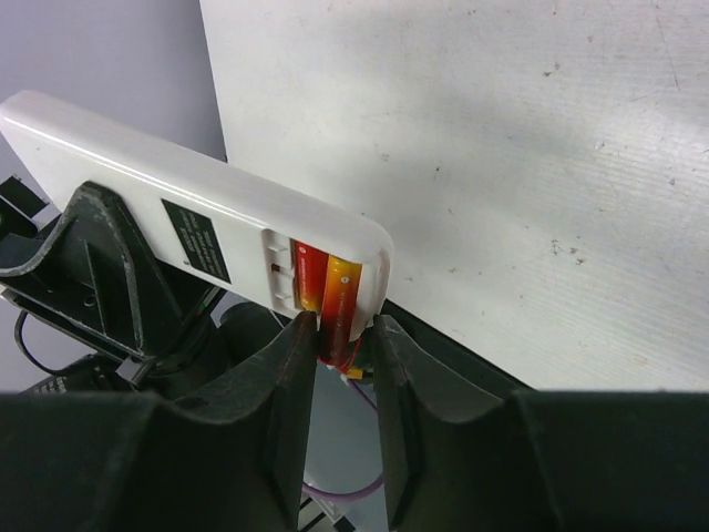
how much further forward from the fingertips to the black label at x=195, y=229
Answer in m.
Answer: It's 0.012 m.
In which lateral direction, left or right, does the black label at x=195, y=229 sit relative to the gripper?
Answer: Left, judging by the image.
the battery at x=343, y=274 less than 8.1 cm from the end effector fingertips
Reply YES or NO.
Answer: YES.
